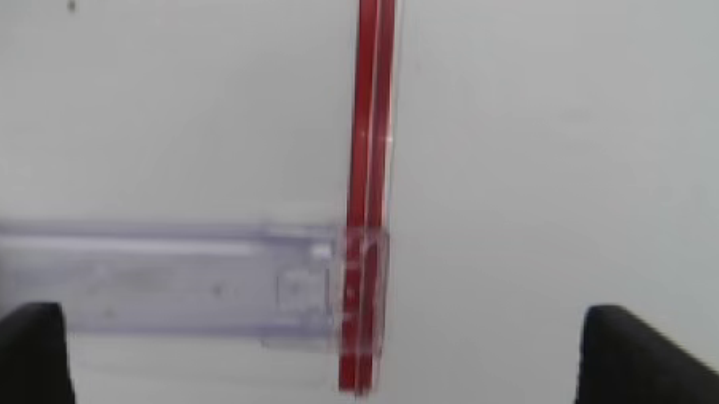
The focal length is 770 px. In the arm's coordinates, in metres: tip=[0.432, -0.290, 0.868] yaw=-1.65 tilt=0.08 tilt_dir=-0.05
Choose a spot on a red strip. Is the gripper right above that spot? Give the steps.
Red strip: at (369, 112)
Spot straight below the gripper: (323, 158)
Offset right in the image ≈ 0.013 m
Offset up in the image ≈ 0.014 m
Image right, in the arm's axes = (cos(yaw), sin(yaw)) = (cos(-1.65), sin(-1.65)) = (-0.079, -0.997)
Image up, in the arm's axes = (-sin(yaw), cos(yaw)) = (0.997, -0.079)
Move = offset right × image right + offset up × image up = 0.013 × (-0.079, -0.997) + 0.014 × (0.997, -0.079) = (0.013, -0.014) m
Target = tip + move = (0.432, -0.290) + (0.013, -0.014) = (0.445, -0.304) m
Distance to move = √(0.013² + (-0.014)²) = 0.019 m
Lined up (within 0.02 m)? 0.019 < 0.02, so yes
